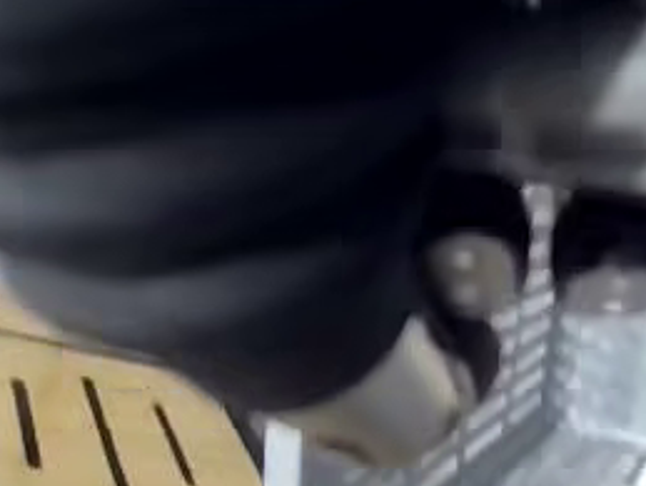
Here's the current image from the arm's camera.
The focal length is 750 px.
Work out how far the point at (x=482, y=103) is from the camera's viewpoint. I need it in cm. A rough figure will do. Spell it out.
Seven centimetres
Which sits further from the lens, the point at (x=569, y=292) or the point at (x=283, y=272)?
The point at (x=569, y=292)
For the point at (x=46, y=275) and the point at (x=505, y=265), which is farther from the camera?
The point at (x=505, y=265)
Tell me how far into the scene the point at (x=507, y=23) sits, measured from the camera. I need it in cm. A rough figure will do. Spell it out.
Seven centimetres
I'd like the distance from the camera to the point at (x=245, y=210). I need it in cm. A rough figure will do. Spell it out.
Six centimetres
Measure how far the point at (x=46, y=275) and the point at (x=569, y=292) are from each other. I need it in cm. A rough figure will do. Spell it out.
Six centimetres
